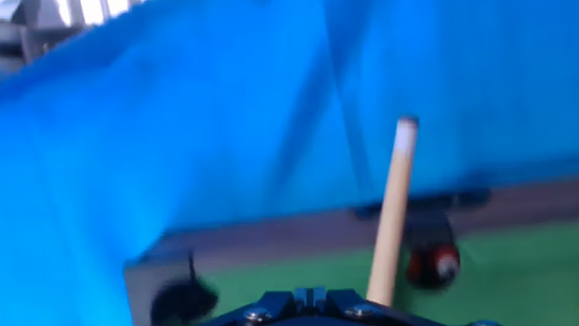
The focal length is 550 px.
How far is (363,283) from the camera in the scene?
31.4 centimetres

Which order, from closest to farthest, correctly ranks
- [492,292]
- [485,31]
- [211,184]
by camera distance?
[492,292]
[485,31]
[211,184]

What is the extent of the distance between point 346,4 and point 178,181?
0.541 feet

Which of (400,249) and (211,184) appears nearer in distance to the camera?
(400,249)

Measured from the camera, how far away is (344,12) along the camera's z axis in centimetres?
35.9

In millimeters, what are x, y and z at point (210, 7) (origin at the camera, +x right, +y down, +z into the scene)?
(-52, -102, 365)

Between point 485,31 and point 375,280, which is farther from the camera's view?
point 485,31

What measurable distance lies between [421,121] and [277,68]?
0.102 m

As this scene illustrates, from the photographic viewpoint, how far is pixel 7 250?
0.403 meters

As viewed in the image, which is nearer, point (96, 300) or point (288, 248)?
point (288, 248)

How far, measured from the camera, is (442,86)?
36.1 cm

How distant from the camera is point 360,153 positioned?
37.2cm

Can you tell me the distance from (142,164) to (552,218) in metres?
0.261

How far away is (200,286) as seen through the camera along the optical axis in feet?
1.136

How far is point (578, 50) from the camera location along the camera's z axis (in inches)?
13.80

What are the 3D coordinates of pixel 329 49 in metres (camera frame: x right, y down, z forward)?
(0.026, -0.075, 0.363)

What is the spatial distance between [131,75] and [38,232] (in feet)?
0.422

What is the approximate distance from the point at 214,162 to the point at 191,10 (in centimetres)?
10.2

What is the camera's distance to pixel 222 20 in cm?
36.6

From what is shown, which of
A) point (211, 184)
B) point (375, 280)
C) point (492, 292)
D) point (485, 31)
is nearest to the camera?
point (375, 280)

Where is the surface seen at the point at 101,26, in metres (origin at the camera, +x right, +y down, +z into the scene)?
(-0.123, -0.090, 0.369)

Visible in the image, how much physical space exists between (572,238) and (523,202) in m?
0.032

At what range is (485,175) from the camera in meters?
0.367
